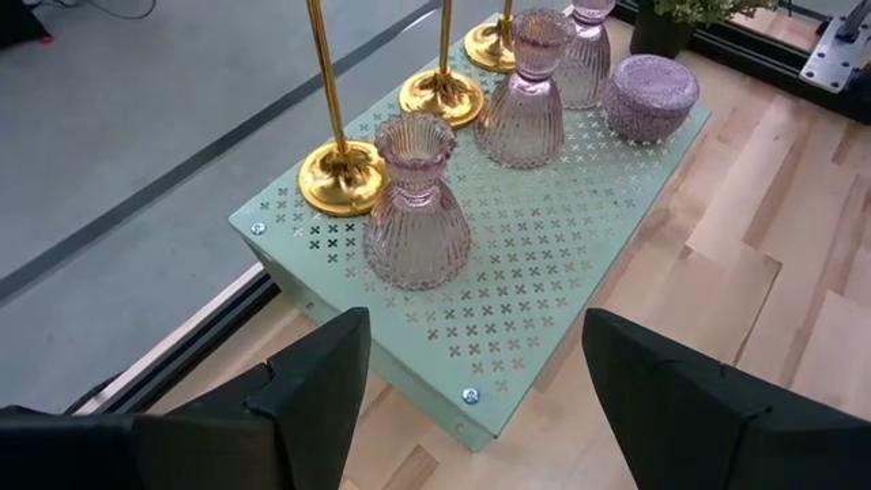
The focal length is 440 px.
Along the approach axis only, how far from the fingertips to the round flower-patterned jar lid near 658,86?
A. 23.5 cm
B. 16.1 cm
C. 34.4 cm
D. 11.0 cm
A

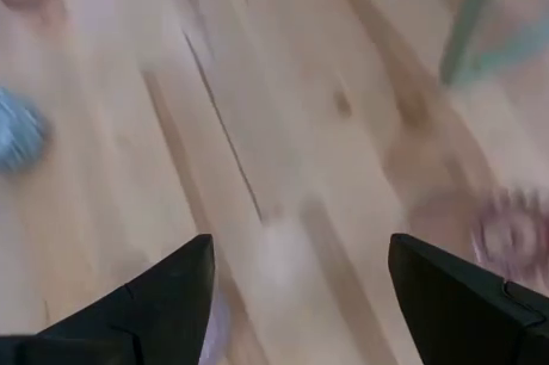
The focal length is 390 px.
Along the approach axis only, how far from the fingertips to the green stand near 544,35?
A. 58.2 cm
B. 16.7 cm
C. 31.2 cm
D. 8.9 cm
B

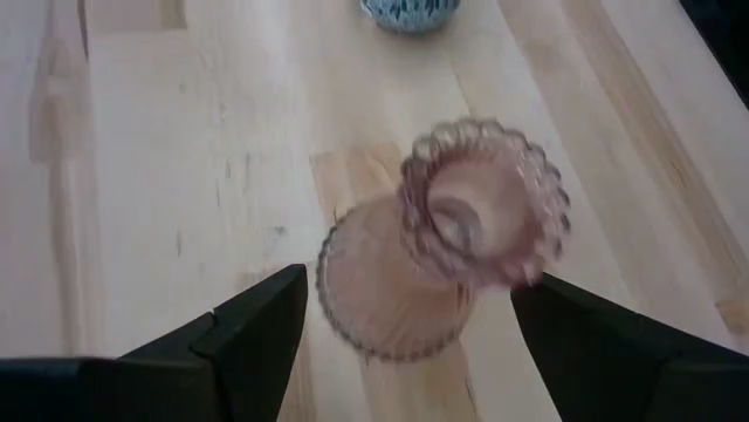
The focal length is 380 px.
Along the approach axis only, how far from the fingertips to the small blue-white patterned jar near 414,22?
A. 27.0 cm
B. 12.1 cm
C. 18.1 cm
B

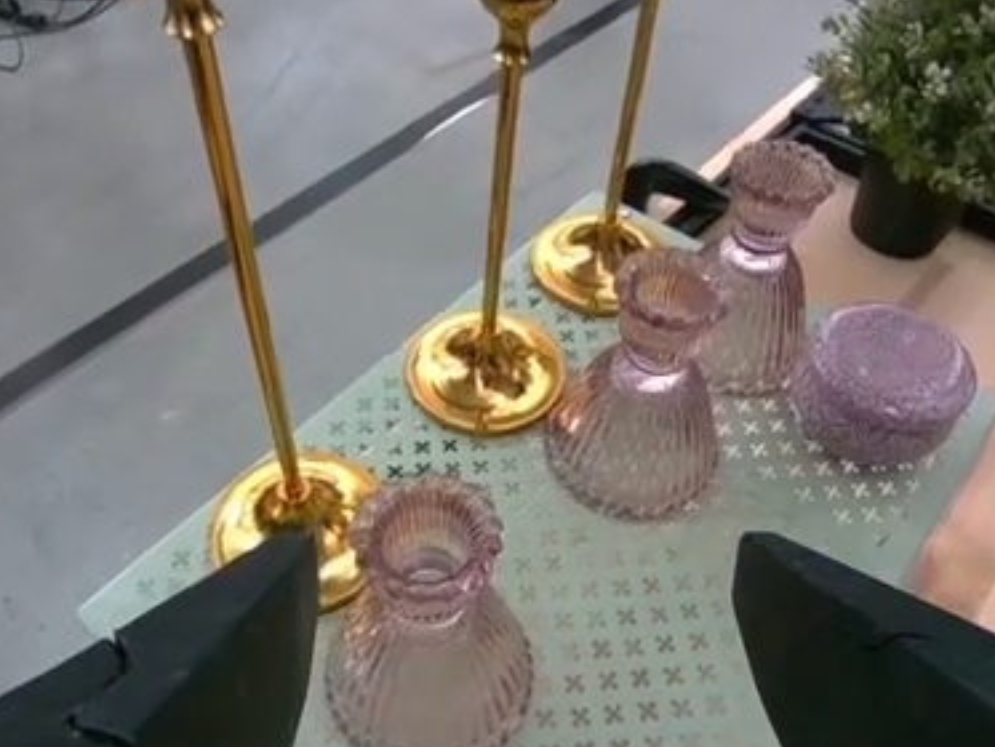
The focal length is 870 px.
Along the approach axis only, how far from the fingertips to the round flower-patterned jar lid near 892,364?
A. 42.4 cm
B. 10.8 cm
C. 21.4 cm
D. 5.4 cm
C

